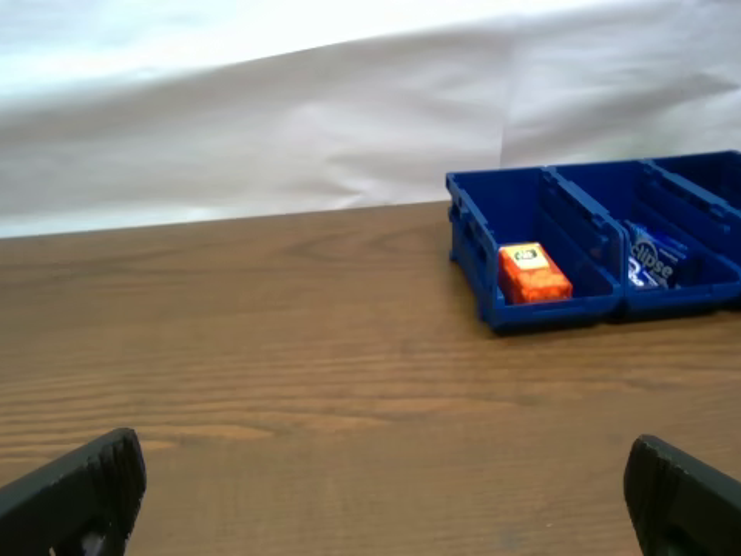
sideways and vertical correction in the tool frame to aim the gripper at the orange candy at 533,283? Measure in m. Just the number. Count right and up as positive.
[0.103, -0.099]
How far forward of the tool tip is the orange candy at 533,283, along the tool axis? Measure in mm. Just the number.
276
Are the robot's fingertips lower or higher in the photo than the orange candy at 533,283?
lower
